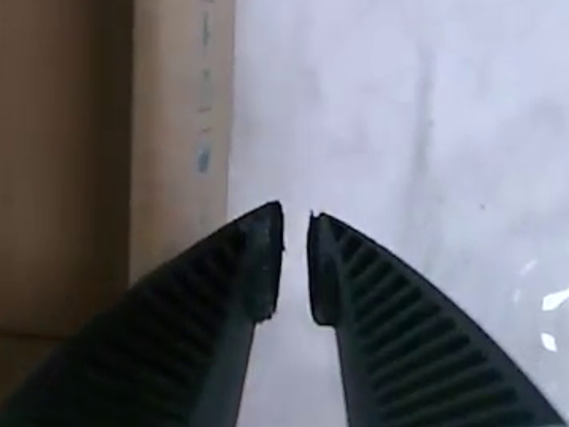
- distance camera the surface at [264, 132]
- about 6.2 inches
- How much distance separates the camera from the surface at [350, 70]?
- about 5.9 inches
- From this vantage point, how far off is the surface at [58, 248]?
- about 6.6 inches
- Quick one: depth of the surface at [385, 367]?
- about 3.9 inches
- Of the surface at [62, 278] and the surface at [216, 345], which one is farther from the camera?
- the surface at [62, 278]
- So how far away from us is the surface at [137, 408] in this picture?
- about 3.6 inches
